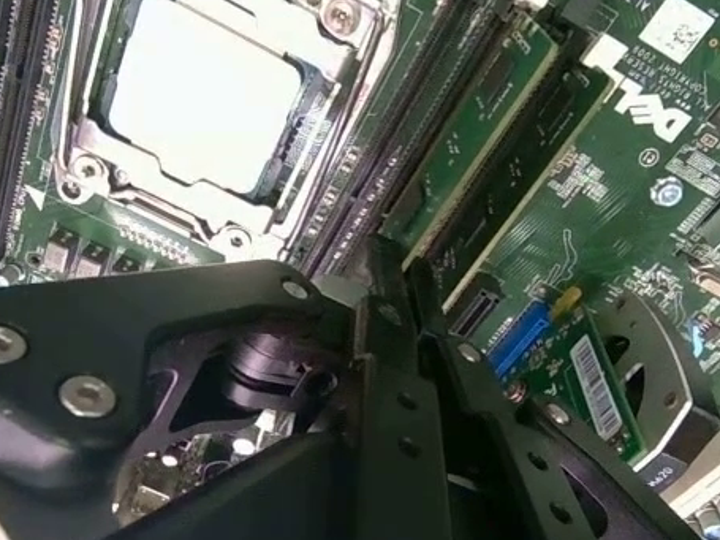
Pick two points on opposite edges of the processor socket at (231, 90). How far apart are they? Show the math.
Real size ≈ 7.4 cm
Opposite edges: (82, 63), (361, 114)
Size in pixels = √((361 − 82)² + (114 − 63)²) = 284 px
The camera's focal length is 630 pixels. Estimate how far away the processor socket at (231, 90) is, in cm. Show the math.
Depth = focal length × real size ÷ size in pixels = 630 × 7.4 ÷ 284 = 16.4 cm
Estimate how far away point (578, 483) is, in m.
0.11
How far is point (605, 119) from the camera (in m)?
0.16
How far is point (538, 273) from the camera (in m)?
0.19
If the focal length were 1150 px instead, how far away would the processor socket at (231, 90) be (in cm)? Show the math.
Depth = focal length × real size ÷ size in pixels = 1150 × 7.4 ÷ 284 = 30.0 cm
